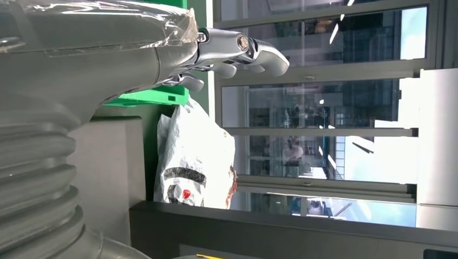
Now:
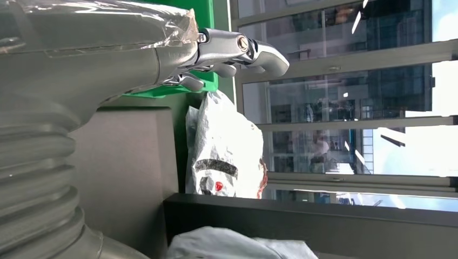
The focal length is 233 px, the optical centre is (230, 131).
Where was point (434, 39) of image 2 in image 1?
[401, 56]
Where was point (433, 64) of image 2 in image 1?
[400, 79]
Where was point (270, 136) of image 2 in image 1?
[247, 140]
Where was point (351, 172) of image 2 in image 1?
[324, 176]
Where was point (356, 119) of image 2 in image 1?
[330, 126]
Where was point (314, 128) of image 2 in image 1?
[290, 134]
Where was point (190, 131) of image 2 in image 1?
[161, 139]
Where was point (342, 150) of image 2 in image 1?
[316, 154]
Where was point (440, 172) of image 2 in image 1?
[402, 179]
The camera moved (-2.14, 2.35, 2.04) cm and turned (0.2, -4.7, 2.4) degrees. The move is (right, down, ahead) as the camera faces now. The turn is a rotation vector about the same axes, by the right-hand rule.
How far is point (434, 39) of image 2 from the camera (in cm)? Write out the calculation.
In image 1: (401, 56)
Lens distortion: small
Corrected for the turn = (401, 56) rotated by (-0.2, 4.7, -2.4) degrees = (429, 44)
Parallax in x = 429 - 434 = -5 px, too small to triangulate
Depth ~ 176.1 cm
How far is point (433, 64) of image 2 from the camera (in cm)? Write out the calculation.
In image 1: (400, 79)
Lens distortion: small
Corrected for the turn = (400, 79) rotated by (-0.2, 4.7, -2.4) degrees = (429, 68)
Parallax in x = 429 - 433 = -4 px, too small to triangulate
Depth ~ 177.4 cm
